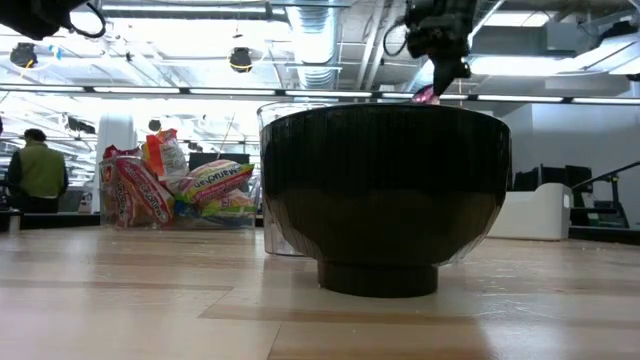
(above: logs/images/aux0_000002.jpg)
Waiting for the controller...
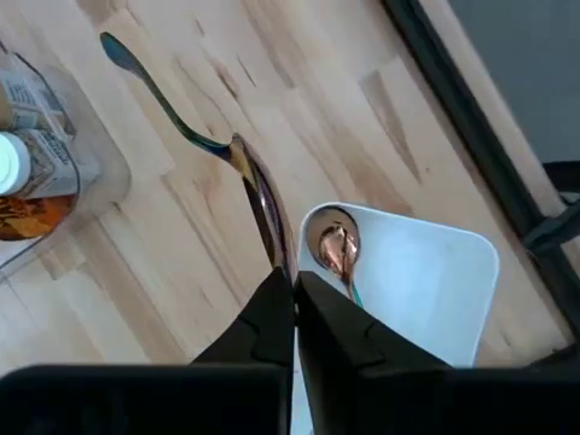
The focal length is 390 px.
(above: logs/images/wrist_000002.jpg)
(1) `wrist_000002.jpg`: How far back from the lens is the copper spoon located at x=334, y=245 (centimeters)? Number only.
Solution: 32.5
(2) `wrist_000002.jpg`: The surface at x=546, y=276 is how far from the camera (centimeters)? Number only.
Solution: 34.4
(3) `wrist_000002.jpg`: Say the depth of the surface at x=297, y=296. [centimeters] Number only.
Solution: 9.0
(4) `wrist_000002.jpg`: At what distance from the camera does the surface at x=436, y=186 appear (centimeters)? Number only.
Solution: 35.6
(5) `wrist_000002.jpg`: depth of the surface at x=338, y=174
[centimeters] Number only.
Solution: 35.9
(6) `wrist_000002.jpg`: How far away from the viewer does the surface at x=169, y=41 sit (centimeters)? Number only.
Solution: 35.3
